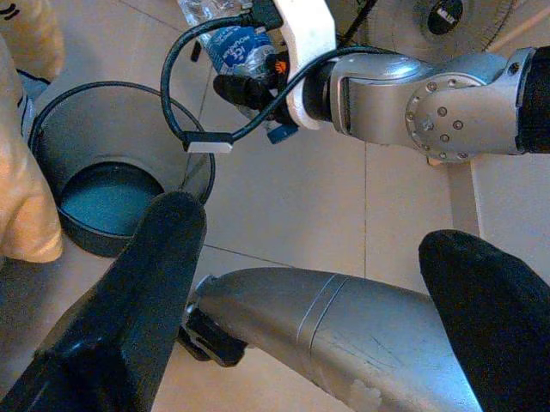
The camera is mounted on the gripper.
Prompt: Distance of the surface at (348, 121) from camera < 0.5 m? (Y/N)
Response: Y

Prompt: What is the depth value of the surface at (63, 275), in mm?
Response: 662 mm

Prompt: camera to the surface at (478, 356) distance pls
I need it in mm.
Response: 76 mm

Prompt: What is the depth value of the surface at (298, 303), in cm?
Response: 29.2 cm

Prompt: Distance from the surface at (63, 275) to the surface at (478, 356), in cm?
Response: 74.4 cm

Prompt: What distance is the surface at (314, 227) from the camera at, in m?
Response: 0.913 m

